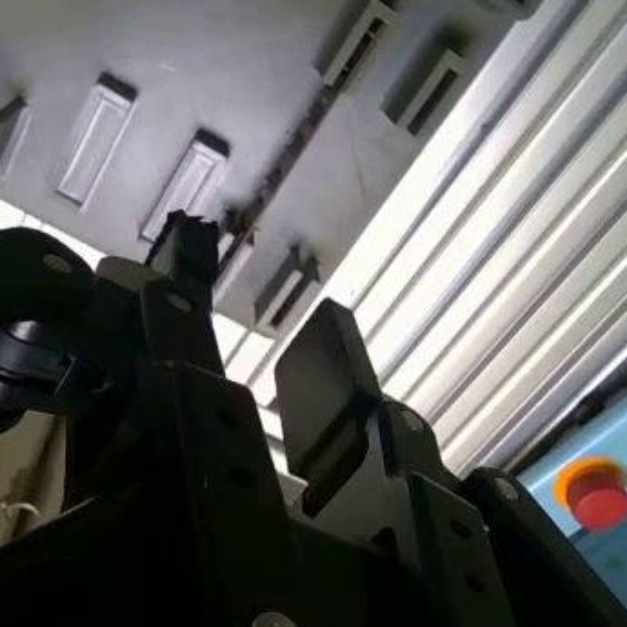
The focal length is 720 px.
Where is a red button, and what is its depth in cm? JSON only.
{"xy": [598, 498], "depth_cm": 36.0}
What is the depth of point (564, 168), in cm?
32.8
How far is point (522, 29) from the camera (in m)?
0.299
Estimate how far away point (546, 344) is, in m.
0.375
